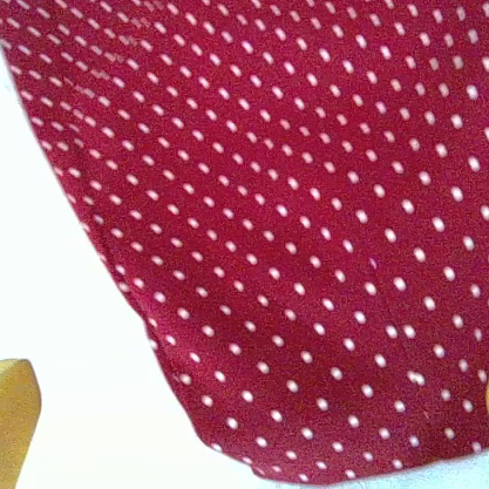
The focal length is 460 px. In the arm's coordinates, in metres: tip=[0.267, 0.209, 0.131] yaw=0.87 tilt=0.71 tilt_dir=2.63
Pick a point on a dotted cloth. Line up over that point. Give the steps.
Dotted cloth: pixel (340, 149)
Spot straight below the gripper: (301, 350)
Gap right in the picture ≈ 0.020 m
Gap up in the picture ≈ 0.088 m
Picture right, in the arm's axes = (cos(yaw), sin(yaw)) = (cos(0.87), sin(0.87)) = (0.645, 0.764)
Picture up, in the arm's axes = (-sin(yaw), cos(yaw)) = (-0.764, 0.645)
Move = gap right × picture right + gap up × picture up = 0.020 × (0.645, 0.764) + 0.088 × (-0.764, 0.645) = (-0.054, 0.072) m
Goal = tip + move = (0.267, 0.209) + (-0.054, 0.072) = (0.213, 0.281) m
Distance to move = √((-0.054)² + 0.072²) = 0.090 m
Already lined up (within 0.02 m)? 0.090 ≥ 0.02, so no
